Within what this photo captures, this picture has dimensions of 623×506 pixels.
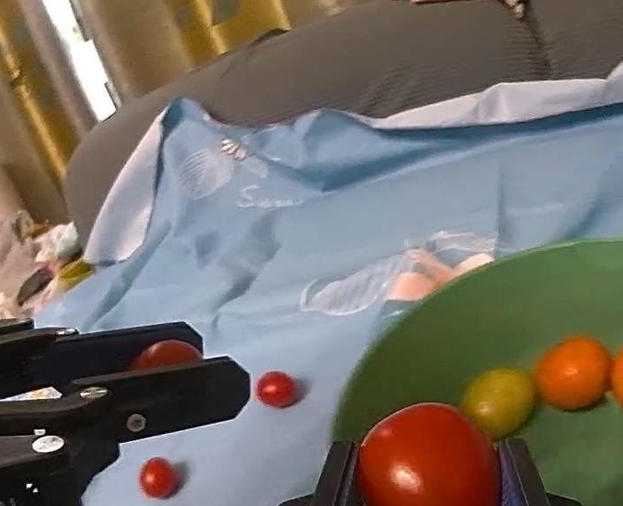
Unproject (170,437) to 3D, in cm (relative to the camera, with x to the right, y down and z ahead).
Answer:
(-11.3, 13.7, 39.4)

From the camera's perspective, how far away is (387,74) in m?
0.637

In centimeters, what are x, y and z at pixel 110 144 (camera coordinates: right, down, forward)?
(-32.7, -17.6, 81.7)

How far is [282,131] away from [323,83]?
0.274ft

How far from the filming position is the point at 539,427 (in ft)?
0.825

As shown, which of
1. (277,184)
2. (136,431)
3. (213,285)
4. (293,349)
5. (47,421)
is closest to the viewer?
(47,421)

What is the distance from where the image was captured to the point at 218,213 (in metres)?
0.705

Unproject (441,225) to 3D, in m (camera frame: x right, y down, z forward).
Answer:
(0.116, -0.026, 0.475)

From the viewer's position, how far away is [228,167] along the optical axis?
721 millimetres

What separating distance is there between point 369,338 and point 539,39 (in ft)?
1.424

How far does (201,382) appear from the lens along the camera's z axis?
0.476ft

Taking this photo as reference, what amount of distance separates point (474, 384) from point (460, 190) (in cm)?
29.4

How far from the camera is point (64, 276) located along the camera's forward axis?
0.877 m

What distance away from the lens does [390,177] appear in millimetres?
633

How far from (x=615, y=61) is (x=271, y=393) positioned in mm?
502

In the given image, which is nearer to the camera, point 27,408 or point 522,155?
point 27,408

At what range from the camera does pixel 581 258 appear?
255 millimetres

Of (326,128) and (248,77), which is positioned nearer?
(326,128)

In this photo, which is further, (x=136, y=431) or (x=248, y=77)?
(x=248, y=77)

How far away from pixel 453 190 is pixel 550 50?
226mm

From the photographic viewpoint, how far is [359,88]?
2.127 ft

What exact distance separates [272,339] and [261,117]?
13.88 inches

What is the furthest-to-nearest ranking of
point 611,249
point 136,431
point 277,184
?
point 277,184 > point 611,249 > point 136,431
